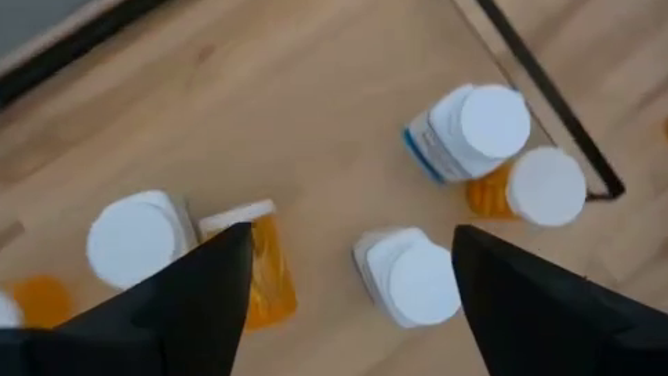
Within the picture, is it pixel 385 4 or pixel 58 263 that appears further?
pixel 385 4

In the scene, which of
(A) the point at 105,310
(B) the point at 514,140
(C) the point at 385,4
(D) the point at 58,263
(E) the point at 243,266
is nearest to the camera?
(A) the point at 105,310

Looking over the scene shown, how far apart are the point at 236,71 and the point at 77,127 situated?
0.161 meters

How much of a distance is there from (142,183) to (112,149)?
166 mm

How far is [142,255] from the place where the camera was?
201 mm

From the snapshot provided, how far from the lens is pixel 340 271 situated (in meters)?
0.297

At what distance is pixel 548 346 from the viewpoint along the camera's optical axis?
0.073m

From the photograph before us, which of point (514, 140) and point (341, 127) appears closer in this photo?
point (514, 140)

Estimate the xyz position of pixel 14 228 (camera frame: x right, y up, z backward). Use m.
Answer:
(-0.295, -0.038, -0.401)

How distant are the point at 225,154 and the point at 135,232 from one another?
10.2 centimetres

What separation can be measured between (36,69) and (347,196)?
32.5 centimetres

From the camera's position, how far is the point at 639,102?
0.508 m

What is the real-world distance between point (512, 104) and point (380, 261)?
0.107 metres

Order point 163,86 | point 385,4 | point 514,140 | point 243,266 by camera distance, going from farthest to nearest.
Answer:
point 163,86 > point 385,4 > point 514,140 > point 243,266

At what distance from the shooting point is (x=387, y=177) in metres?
0.307

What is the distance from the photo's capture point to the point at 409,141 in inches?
11.86

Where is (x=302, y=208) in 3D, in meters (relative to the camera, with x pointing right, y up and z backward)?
(-0.021, -0.013, -0.297)

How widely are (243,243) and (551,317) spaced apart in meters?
0.059

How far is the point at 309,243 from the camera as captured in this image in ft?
0.970

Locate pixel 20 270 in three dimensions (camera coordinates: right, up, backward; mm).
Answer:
(-194, -51, -269)

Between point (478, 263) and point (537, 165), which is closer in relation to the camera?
point (478, 263)

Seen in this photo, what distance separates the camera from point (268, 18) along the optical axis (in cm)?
45.2

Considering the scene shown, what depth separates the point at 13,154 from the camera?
0.405 m
